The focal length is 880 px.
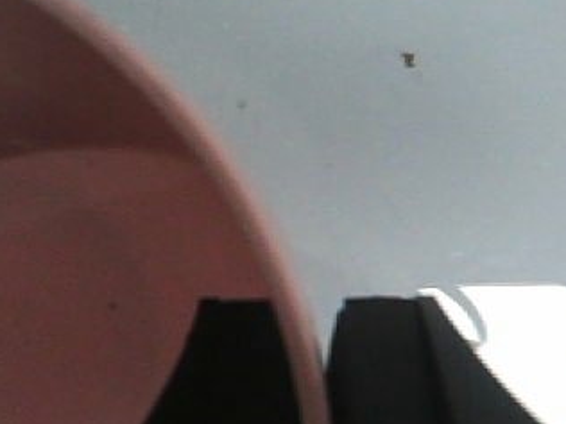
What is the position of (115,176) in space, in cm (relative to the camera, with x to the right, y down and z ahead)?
(-3.4, -0.7, 18.1)

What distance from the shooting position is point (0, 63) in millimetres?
163

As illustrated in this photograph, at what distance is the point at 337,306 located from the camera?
0.218m

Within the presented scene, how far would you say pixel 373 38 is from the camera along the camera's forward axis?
0.209 metres

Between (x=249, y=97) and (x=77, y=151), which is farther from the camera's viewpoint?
(x=249, y=97)

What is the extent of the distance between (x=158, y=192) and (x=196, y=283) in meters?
0.020

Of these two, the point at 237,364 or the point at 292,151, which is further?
the point at 292,151

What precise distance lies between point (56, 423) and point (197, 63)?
0.083 m

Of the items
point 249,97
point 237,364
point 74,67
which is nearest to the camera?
point 237,364

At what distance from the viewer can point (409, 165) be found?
214 millimetres

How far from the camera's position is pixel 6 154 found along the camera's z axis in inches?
7.01

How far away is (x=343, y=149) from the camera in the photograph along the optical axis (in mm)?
212

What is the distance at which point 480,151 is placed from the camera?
0.704ft

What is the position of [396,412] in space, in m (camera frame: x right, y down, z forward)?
(0.011, 0.020, 0.090)

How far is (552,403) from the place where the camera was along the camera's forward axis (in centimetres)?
22.2

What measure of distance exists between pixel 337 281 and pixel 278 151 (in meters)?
0.035

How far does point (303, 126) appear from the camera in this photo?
21.0cm

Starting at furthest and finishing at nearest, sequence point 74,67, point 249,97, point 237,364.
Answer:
point 249,97, point 74,67, point 237,364

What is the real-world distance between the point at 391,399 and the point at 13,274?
11.2 centimetres

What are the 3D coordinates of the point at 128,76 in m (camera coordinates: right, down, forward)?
(-0.033, -0.029, 0.188)

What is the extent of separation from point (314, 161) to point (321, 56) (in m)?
0.025

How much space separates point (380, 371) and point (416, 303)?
0.049 feet

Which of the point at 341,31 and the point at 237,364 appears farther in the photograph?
the point at 341,31
